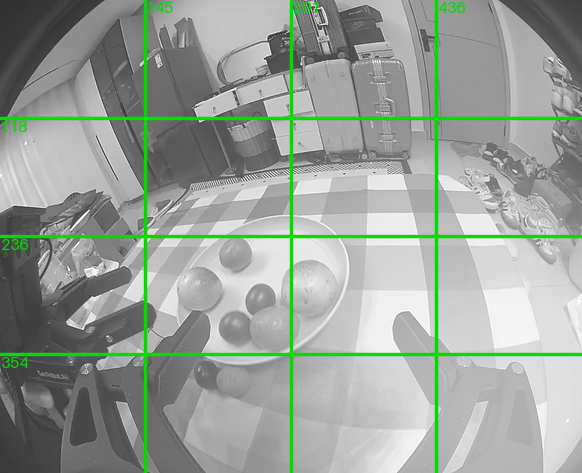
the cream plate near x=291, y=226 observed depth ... 32.1cm
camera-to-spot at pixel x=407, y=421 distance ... 12.8cm
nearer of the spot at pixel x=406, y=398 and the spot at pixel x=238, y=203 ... the spot at pixel x=406, y=398
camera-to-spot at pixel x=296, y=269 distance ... 20.6cm
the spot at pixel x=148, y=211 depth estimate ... 231.4cm
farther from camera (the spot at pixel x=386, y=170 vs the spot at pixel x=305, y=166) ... the spot at pixel x=305, y=166
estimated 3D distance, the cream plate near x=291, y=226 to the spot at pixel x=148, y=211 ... 280.5cm
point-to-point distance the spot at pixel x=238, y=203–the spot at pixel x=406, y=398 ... 45.6cm
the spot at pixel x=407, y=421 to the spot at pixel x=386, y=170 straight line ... 168.4cm
